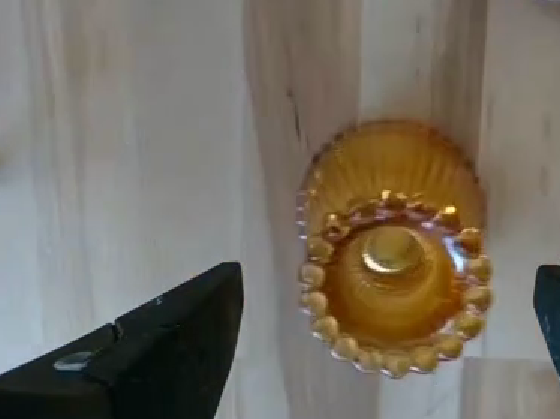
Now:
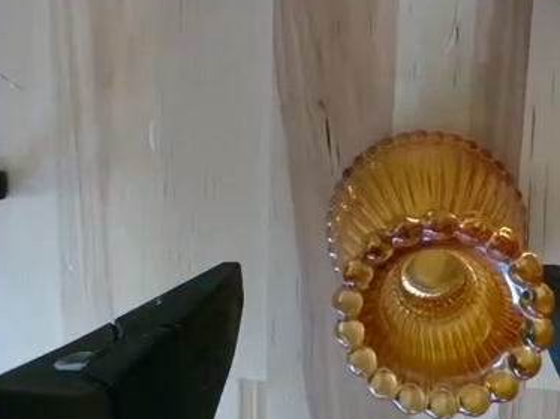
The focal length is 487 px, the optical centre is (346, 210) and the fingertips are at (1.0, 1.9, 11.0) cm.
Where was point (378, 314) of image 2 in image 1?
[338, 286]
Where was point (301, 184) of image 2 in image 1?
[272, 170]
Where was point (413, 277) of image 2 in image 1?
[374, 254]
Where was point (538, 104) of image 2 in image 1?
[494, 93]
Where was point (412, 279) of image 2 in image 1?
[373, 256]
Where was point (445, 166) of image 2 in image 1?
[406, 152]
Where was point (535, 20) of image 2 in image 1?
[490, 15]
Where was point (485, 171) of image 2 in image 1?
[444, 156]
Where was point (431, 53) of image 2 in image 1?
[394, 45]
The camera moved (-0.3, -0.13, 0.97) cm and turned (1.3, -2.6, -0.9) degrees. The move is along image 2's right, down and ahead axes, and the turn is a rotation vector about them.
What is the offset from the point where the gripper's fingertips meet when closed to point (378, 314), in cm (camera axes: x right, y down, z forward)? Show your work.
In image 1: (338, 286)
Lens distortion: small
Without the rotation = (338, 286) rotated by (-1.3, 2.6, 0.9) degrees = (359, 297)
Disparity in x = 359 - 378 = -19 px
Pixels from centre = 359 - 346 = 13 px
Depth = (focal length × move right - pixels from centre × move ahead) / disparity = (487 × (-0.3) - 13 × 0.97) / (-19) = (-146.1 - 12.61) / (-19) = -158.71 / (-19) = 8.4 cm
Right of the camera = (x - centre x) × depth / focal length = (378 - 346) × 8.4 / 487 = 0.6 cm
Down from the camera = (y - centre y) × depth / focal length = (314 - 210) × 8.4 / 487 = 1.8 cm
From the fingertips = (right, down, depth) - fingertips = (0.6, 1.8, 8.4) - (1.0, 1.9, 11.0) = (-0.4, -0.1, -2.6) cm
Between the fingers? yes
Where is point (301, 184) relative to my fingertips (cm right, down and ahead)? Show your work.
In image 1: (272, 170)
Lens distortion: small
Without the rotation = (272, 170) rotated by (-1.3, 2.6, 0.9) degrees = (295, 180)
Disparity in x = 295 - 301 = -6 px, too small to triangulate
Depth ≈ 17.6 cm
Right of the camera = (x - centre x) × depth / focal length = (301 - 346) × 17.6 / 487 = -1.6 cm
Down from the camera = (y - centre y) × depth / focal length = (184 - 210) × 17.6 / 487 = -0.9 cm
From the fingertips = (right, down, depth) - fingertips = (-1.6, -0.9, 17.6) - (1.0, 1.9, 11.0) = (-2.6, -2.8, 6.6) cm
Between the fingers? no
